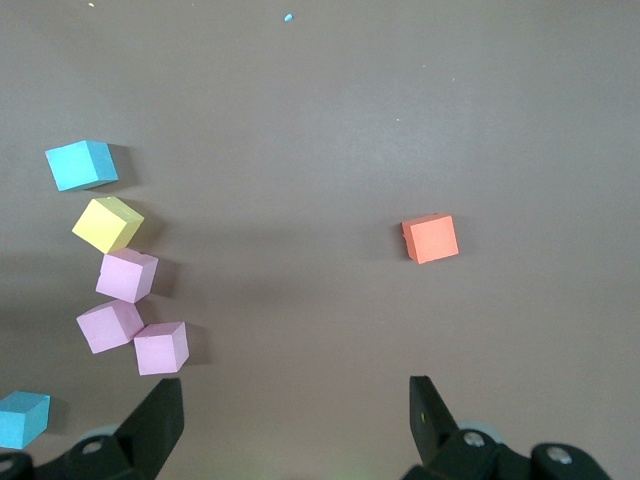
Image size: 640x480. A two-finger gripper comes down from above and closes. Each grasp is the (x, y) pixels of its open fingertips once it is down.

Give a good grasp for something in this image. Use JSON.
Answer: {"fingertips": [[82, 195], [89, 136]]}

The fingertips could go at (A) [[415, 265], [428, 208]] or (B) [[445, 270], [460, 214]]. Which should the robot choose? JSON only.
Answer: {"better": "A", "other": "slips"}

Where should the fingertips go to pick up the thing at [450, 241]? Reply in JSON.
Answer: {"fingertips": [[416, 212], [434, 261]]}

